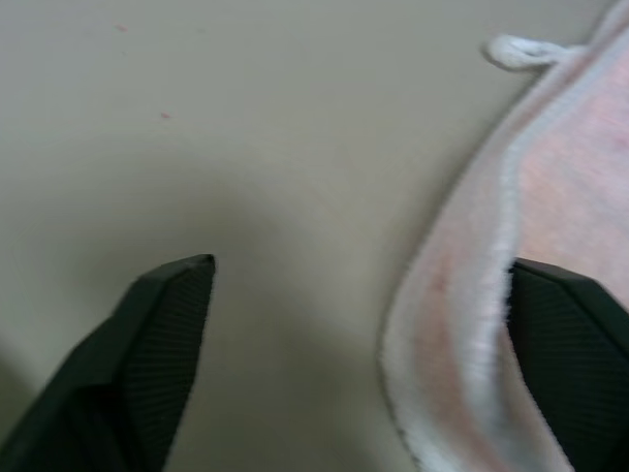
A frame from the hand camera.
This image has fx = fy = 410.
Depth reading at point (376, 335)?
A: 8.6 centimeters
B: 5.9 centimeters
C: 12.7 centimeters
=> C
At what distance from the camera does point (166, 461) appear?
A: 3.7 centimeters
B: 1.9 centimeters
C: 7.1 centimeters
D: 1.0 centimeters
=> C
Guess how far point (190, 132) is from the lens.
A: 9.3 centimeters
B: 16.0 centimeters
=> B
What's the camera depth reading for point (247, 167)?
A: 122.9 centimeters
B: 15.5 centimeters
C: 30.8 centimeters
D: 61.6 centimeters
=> B
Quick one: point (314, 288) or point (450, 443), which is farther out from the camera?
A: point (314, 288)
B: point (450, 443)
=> A
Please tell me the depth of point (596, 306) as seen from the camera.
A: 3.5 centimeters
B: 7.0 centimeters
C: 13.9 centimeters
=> B
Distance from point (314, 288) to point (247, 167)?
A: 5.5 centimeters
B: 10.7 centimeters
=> A
